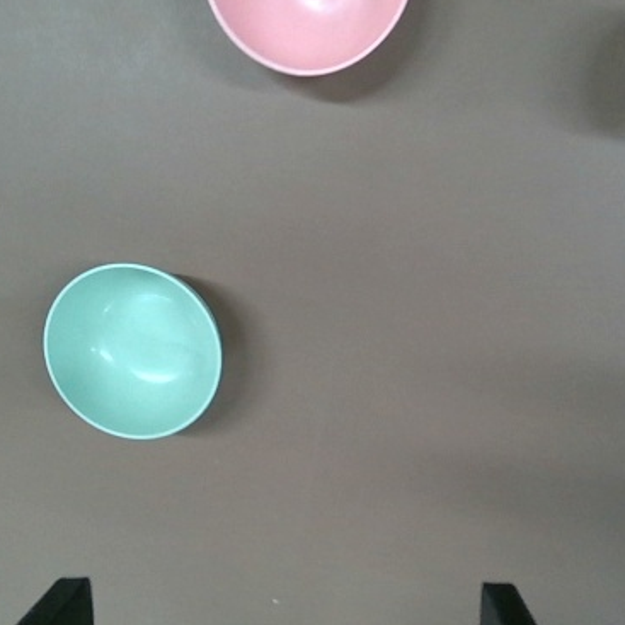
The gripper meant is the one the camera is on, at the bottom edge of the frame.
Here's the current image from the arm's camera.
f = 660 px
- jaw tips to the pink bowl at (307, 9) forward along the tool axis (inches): 13.1
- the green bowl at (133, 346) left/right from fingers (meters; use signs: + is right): -0.153
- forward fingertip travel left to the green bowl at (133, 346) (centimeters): 38.8
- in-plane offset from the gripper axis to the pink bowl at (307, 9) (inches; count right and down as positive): [-0.3, -10.6]
